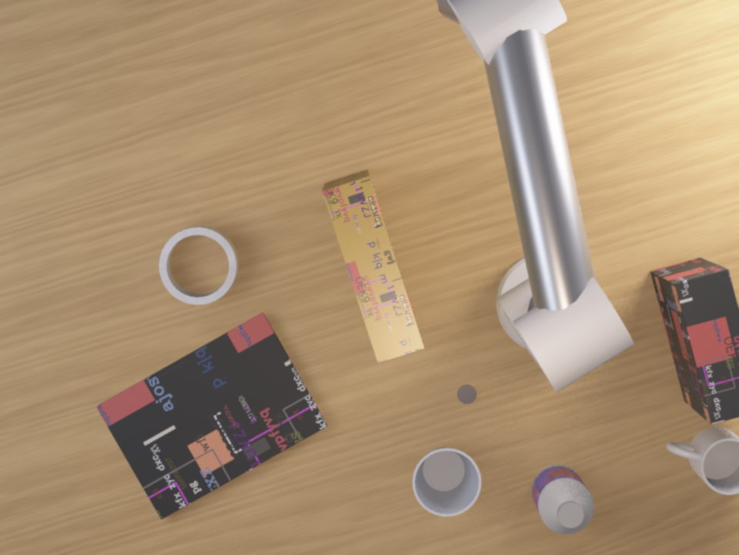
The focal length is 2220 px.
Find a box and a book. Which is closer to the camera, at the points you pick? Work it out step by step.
Box: at (372, 267), depth ≈ 244.8 cm
Book: at (212, 415), depth ≈ 273.4 cm
Depths: 244.8 < 273.4
Closer to the camera: box
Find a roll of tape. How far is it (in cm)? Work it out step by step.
Pixel: (176, 287)
Opposite edges: (159, 265), (238, 265)
Apparent size = 238 - 159 = 79 px
Physical size ≈ 9.5 cm
Depth = focal length * physical size / apparent size = 2220 * 9.5 / 79 = 267.0 cm
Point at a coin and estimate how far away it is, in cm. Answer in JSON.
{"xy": [466, 394], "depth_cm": 275.2}
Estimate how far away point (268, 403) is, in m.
2.734
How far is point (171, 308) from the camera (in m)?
2.744
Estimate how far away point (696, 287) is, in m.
2.536
